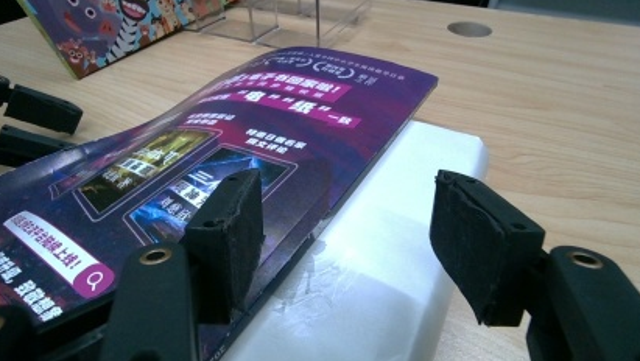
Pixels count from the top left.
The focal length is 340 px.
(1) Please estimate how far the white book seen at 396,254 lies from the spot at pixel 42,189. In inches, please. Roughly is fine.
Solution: About 7 inches apart.
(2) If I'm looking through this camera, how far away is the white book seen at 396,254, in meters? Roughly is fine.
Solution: Looks like 0.13 meters.
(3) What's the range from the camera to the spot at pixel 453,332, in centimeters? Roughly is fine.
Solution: 14 centimeters from the camera.
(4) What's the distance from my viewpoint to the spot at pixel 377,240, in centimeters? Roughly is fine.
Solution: Roughly 13 centimeters.
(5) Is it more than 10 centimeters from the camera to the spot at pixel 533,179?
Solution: Yep.
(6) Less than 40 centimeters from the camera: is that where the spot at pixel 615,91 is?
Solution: Yep.
